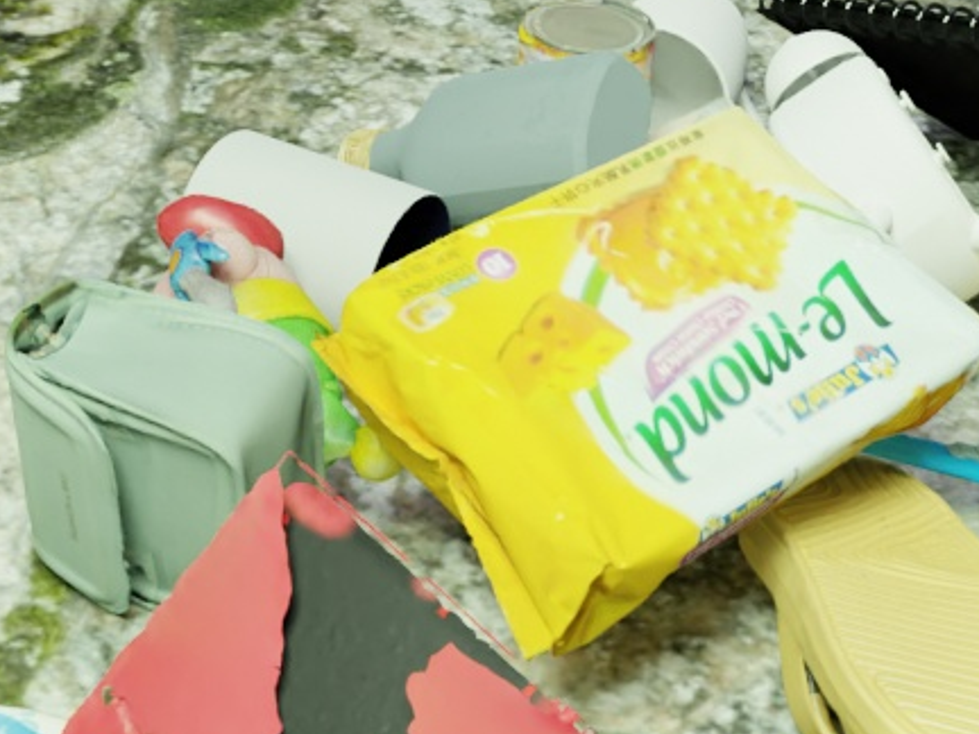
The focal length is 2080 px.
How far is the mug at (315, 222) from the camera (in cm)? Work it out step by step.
Endpoints: (234, 130), (381, 267)
Physical size ≈ 9.2 cm
Size in pixels = √((381 - 234)² + (267 - 130)²) = 201 px
Distance = focal length × physical size / size in pixels = 2080 × 9.2 / 201 = 95.2 cm
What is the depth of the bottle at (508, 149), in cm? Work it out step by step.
Endpoints: (386, 175), (634, 65)
Physical size ≈ 12.7 cm
Size in pixels = √((634 - 386)² + (175 - 65)²) = 271 px
Distance = focal length × physical size / size in pixels = 2080 × 12.7 / 271 = 97.5 cm
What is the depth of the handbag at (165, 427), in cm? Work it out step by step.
Endpoints: (123, 286), (123, 613)
Physical size ≈ 12.2 cm
Size in pixels = 613 - 286 = 327 px
Distance = focal length × physical size / size in pixels = 2080 × 12.2 / 327 = 77.6 cm
